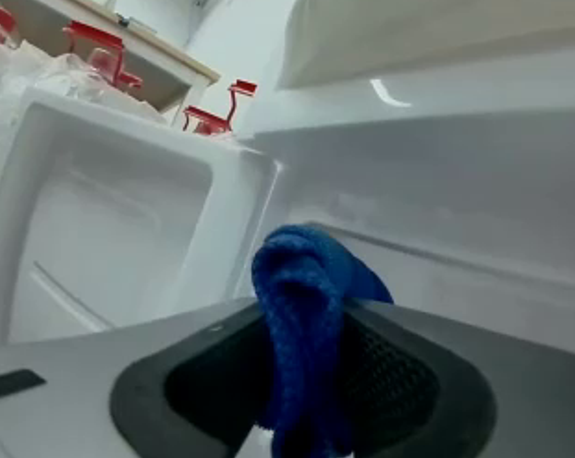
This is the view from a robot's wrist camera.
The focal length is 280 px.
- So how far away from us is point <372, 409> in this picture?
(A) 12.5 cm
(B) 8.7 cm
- B
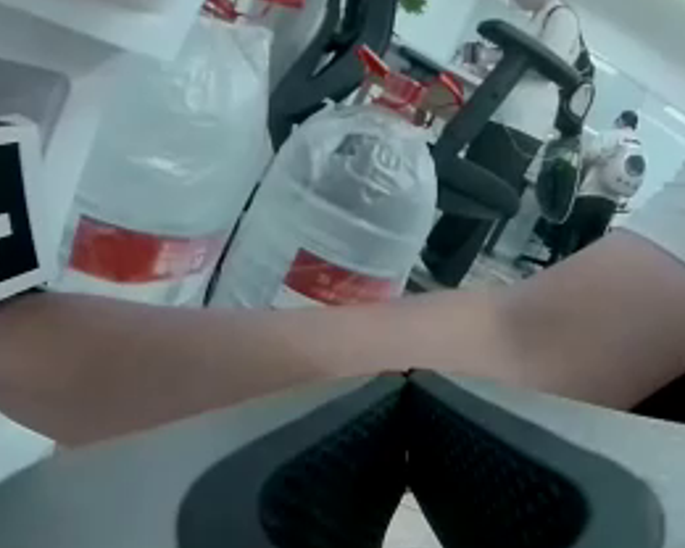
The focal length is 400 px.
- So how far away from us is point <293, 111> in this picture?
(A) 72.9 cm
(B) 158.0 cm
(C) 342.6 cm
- A
